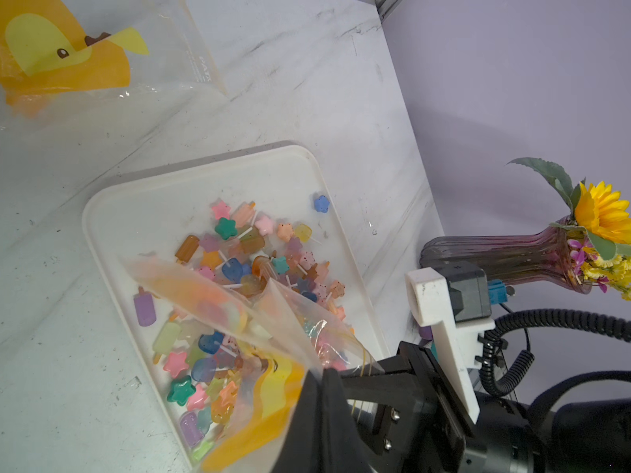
Euclidean distance the spare bag at 96,61 to the spot at 227,229 ... 17 centimeters
lens-to-spare bag at 96,61 distance ... 23 centimeters
sensor-to-spot at 184,184 distance ... 30 centimeters
distance from camera to the spot at 227,229 ... 30 centimeters
